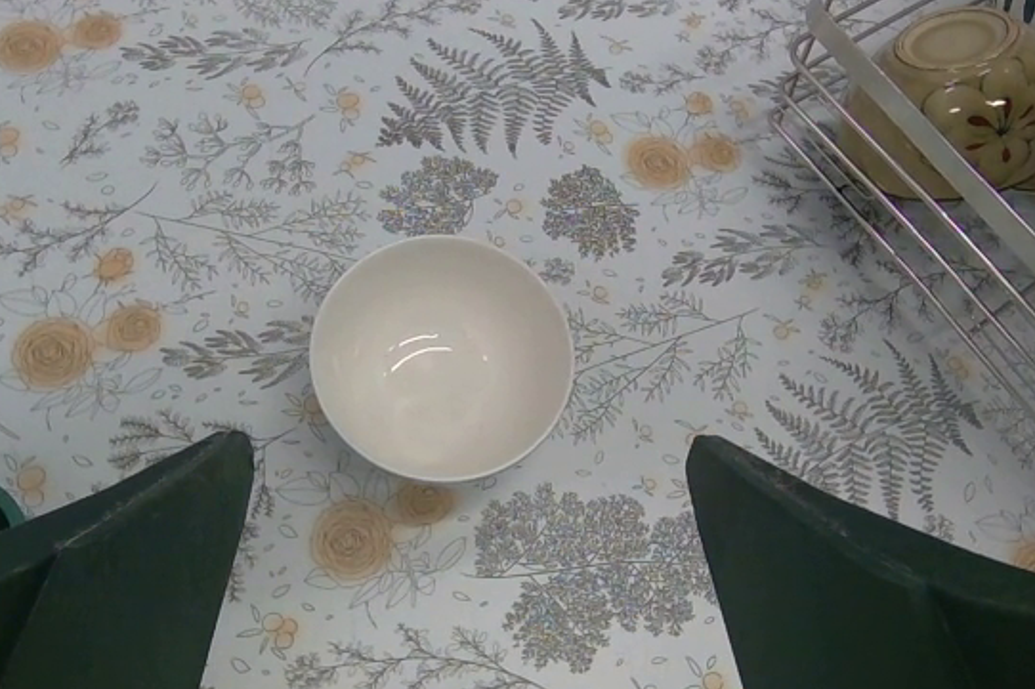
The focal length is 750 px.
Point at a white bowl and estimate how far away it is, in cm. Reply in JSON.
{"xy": [442, 359], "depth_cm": 39.5}
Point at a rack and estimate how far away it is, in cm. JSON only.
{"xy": [1022, 292], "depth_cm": 42.7}
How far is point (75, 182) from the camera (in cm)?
41.6
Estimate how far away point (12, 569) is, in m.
0.079
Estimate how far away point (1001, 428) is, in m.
0.421
